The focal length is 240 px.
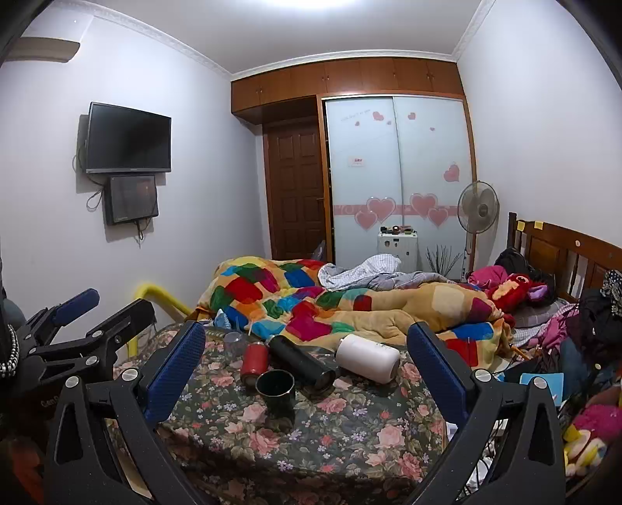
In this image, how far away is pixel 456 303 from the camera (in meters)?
0.728

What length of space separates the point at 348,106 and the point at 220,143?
1379 mm

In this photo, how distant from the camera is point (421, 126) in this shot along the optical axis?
1902 mm

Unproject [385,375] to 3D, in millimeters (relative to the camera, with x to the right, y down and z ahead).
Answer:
(170, 247, 434)

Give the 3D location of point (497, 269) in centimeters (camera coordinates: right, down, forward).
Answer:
(119.5, 8.1, 112.2)

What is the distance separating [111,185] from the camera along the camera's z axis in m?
1.016

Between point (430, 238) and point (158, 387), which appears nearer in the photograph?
point (158, 387)

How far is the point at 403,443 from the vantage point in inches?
11.99

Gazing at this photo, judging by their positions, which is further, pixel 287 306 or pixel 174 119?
pixel 174 119

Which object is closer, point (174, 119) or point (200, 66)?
point (174, 119)

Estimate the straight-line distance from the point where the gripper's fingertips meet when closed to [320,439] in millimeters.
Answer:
371

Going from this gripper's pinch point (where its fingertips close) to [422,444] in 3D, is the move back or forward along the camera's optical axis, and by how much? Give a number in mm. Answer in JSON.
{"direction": "forward", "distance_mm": 162}

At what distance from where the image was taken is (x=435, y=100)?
177.4 centimetres

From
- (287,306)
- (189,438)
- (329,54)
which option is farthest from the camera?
(329,54)

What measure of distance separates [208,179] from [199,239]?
0.587m

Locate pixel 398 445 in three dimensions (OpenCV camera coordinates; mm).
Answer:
(169, 336, 303)

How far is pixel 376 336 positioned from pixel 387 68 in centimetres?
250.1

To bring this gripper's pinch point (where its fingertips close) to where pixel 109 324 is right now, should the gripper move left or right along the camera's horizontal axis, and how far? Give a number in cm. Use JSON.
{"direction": "left", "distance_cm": 11.4}

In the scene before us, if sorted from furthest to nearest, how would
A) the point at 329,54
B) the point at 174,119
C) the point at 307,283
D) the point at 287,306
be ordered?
1. the point at 329,54
2. the point at 174,119
3. the point at 307,283
4. the point at 287,306

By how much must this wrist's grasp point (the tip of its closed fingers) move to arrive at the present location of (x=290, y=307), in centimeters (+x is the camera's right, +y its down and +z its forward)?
(-5.9, 19.2, 94.6)

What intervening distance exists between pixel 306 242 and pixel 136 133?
2.422 m

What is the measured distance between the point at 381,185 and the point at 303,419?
7.180 ft

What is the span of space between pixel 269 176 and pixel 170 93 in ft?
6.005

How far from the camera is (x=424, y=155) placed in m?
1.975

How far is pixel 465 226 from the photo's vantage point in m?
1.605

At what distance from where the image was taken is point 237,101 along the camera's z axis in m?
2.292

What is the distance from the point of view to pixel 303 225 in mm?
3134
